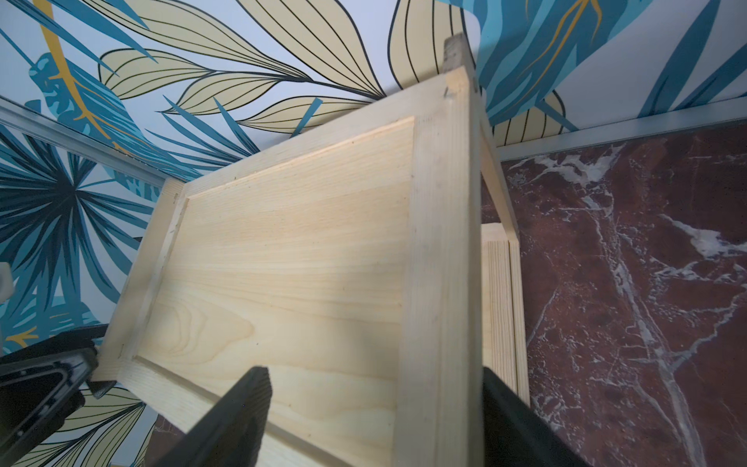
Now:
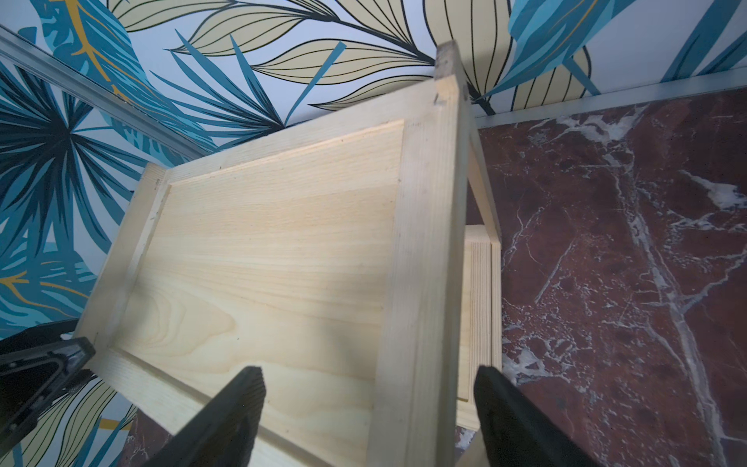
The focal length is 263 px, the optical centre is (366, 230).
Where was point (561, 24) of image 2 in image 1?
[527, 73]
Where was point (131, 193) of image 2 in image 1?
[134, 239]
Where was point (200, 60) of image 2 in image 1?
[189, 118]
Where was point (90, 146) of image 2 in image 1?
[94, 200]
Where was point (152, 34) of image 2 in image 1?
[143, 100]
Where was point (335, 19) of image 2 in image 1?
[308, 80]
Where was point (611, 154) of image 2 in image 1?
[591, 196]
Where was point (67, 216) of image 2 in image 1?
[74, 268]
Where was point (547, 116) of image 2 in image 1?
[526, 155]
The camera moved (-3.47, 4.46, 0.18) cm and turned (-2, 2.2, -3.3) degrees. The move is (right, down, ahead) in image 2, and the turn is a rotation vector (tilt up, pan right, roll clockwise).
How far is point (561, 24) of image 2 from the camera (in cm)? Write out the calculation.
Same point in image 1: (527, 73)
Lens distortion: small, but non-square pixels can throw off triangulation
Depth ≈ 25.6 cm
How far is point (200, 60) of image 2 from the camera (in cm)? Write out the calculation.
Same point in image 1: (189, 118)
Lens distortion: small, but non-square pixels can throw off triangulation
Depth ≈ 39.8 cm
